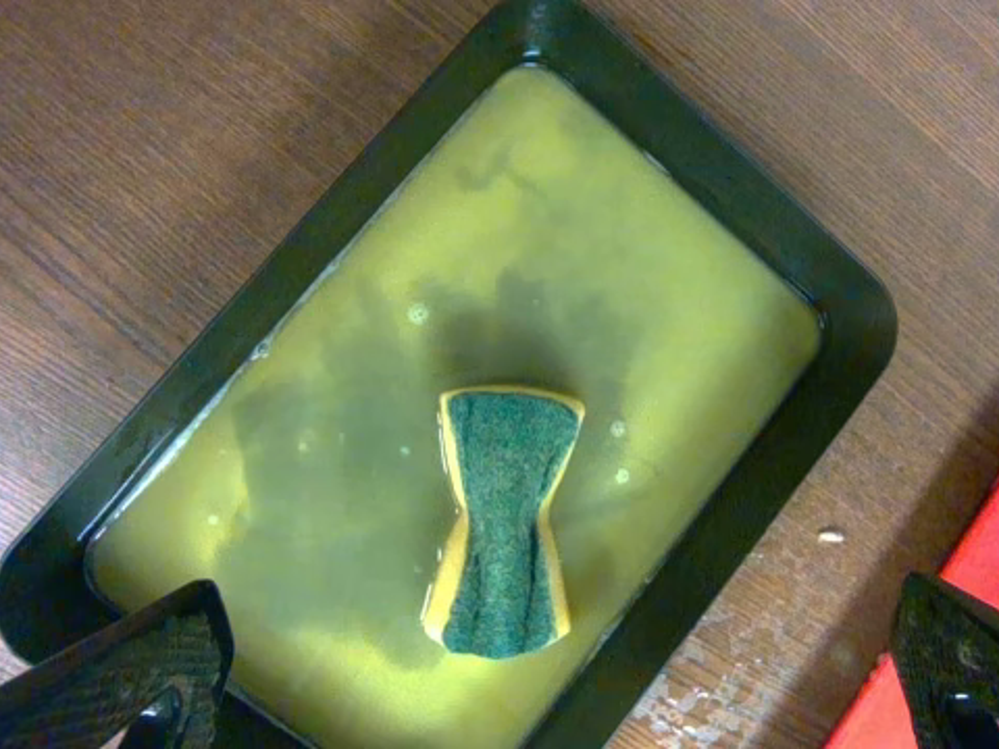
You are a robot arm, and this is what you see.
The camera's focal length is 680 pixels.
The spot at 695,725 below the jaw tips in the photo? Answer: Yes.
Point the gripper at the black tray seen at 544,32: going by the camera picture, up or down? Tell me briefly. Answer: Up, in the image.
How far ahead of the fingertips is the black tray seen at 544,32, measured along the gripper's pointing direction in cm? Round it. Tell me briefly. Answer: About 21 centimeters, forward only.
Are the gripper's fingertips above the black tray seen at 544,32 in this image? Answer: No.
